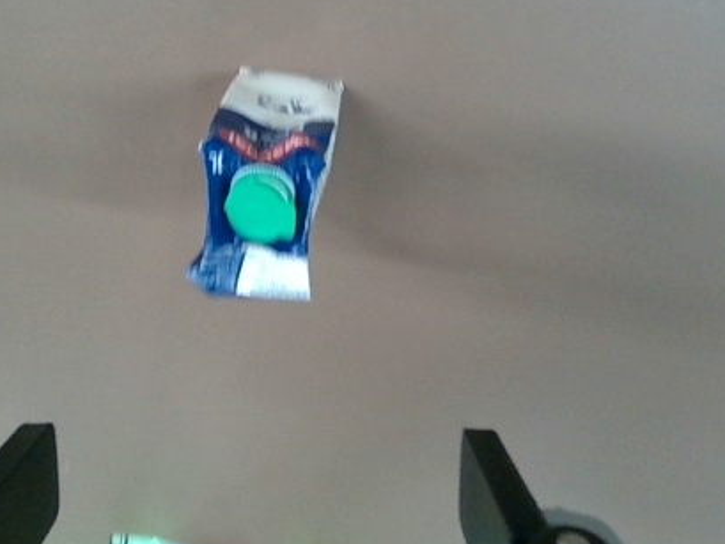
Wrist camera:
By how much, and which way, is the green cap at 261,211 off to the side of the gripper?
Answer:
Left: 0.011 m
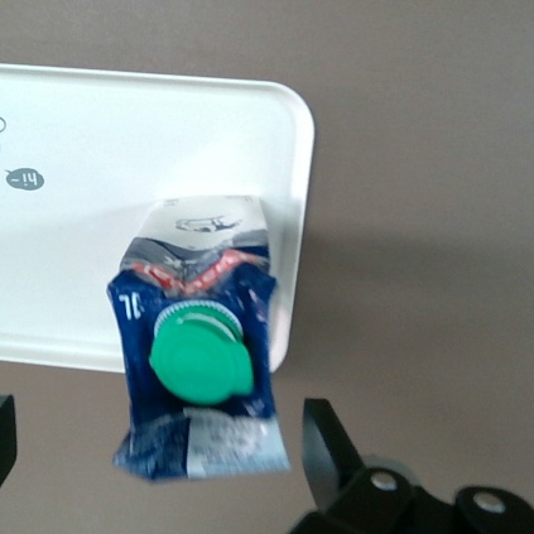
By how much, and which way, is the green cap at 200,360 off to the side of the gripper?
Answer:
Right: 0.012 m
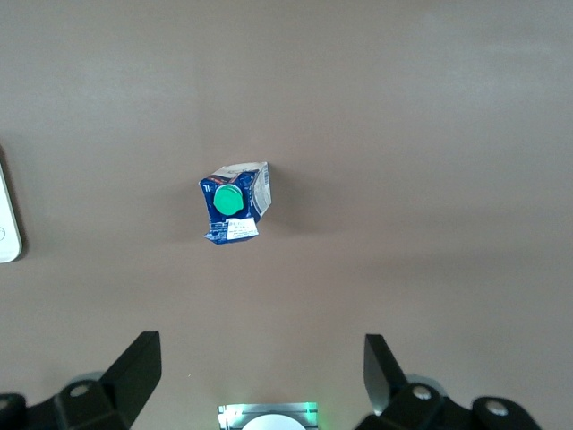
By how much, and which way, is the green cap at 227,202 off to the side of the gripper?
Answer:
Left: 0.055 m
